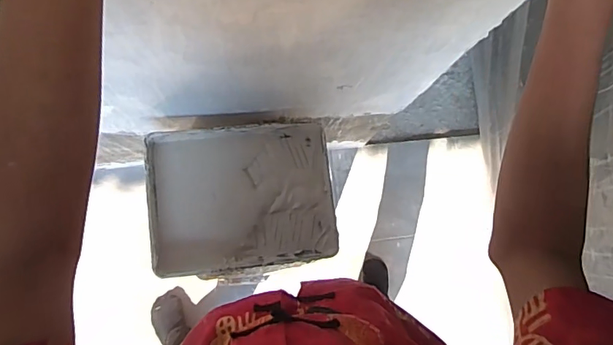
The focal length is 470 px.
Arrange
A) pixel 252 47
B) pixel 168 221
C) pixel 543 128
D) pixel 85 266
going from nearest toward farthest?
pixel 543 128 → pixel 252 47 → pixel 168 221 → pixel 85 266

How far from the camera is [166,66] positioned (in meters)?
0.656

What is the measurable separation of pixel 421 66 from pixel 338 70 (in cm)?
13.8

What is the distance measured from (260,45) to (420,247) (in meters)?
0.958

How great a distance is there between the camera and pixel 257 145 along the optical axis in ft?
3.090

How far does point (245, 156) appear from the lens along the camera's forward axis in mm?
937

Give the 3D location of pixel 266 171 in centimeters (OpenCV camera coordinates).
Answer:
(-8.1, -0.2, 93.8)

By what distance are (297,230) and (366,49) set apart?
403 millimetres

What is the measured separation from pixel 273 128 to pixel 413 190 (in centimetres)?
63.3

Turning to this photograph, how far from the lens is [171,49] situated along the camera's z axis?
593 millimetres

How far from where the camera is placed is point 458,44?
677 mm

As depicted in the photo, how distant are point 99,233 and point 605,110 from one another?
125.4 centimetres

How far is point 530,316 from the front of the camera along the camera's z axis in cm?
33.3

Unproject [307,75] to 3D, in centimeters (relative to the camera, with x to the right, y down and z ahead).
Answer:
(0.2, -15.6, 75.1)

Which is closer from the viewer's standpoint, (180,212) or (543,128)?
(543,128)

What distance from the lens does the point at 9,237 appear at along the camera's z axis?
0.244 meters

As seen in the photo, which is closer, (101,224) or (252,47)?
(252,47)

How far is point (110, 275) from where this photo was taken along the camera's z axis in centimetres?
136.5

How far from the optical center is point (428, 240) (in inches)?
54.94

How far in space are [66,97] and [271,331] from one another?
9.28 inches

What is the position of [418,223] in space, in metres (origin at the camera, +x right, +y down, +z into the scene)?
(0.338, 0.153, 1.410)

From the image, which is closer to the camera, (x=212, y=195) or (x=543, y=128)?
(x=543, y=128)

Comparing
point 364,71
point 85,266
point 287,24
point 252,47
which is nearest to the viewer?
point 287,24
